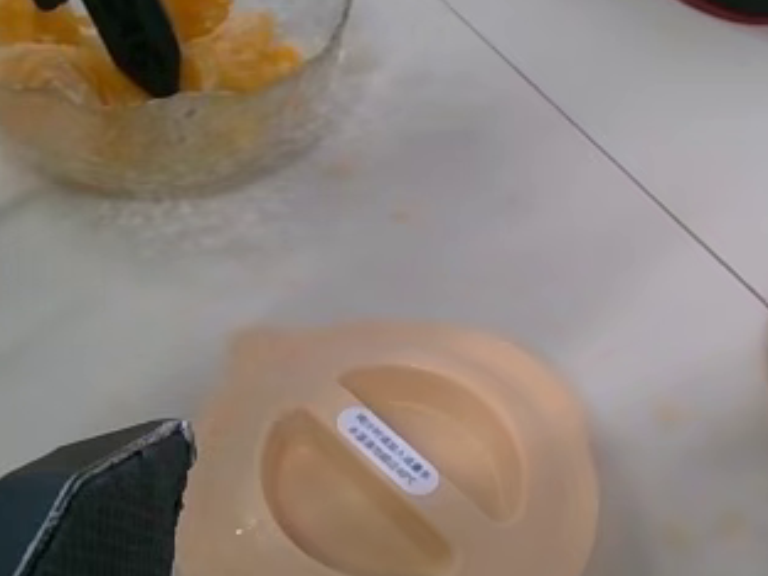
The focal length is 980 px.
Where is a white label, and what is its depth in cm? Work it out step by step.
Location: (360, 424)
Endpoints: (346, 412), (431, 490)
Apparent size = √((431 − 346)² + (490 − 412)²) = 115 px
True size ≈ 3.7 cm
Depth = focal length × true size / apparent size = 980 × 3.7 / 115 = 31.5 cm
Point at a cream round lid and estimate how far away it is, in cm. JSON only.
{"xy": [387, 528], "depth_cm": 29.3}
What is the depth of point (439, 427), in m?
0.323
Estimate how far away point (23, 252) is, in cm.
36.8
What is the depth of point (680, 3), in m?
0.549
